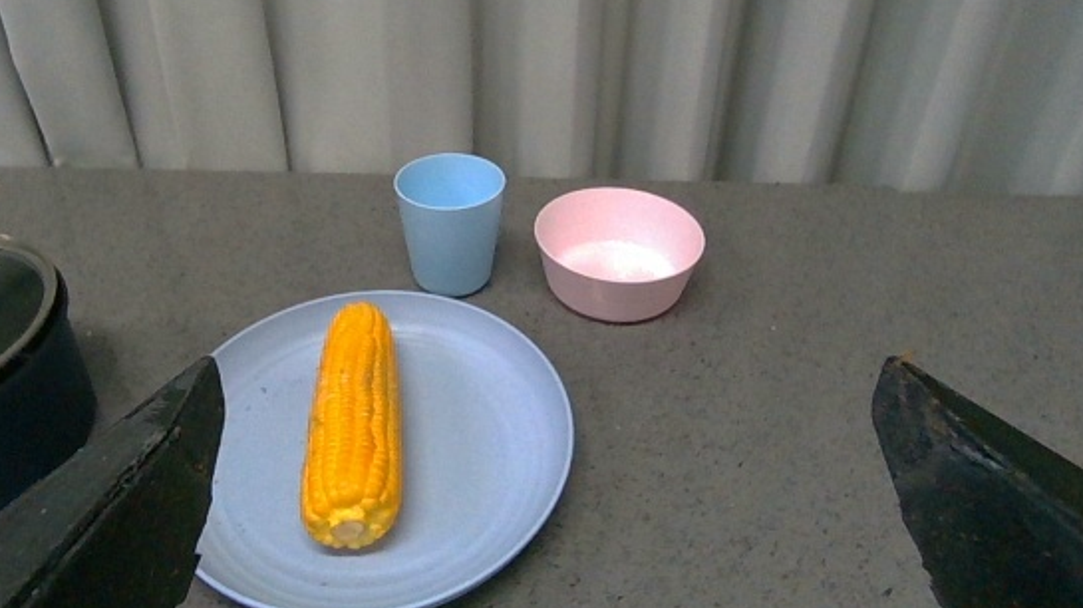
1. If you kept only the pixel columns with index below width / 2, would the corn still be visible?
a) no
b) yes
b)
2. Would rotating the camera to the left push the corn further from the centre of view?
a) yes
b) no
b)
